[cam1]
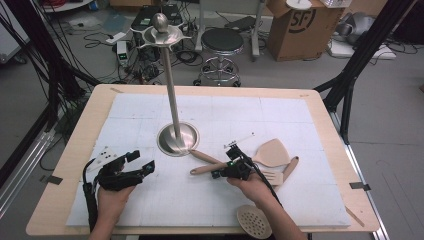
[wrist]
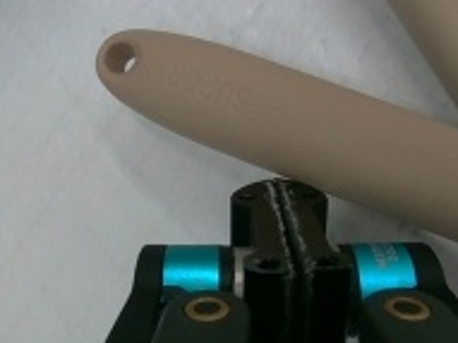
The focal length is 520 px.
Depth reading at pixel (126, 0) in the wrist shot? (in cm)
17.5 cm
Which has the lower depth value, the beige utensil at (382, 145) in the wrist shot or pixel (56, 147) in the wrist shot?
the beige utensil at (382, 145) in the wrist shot
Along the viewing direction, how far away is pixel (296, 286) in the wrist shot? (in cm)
7.6 cm
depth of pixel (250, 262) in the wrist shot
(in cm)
7.6 cm
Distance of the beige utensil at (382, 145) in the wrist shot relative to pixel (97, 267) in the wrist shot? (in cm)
9.1 cm
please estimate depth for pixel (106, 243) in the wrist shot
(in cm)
15.1 cm
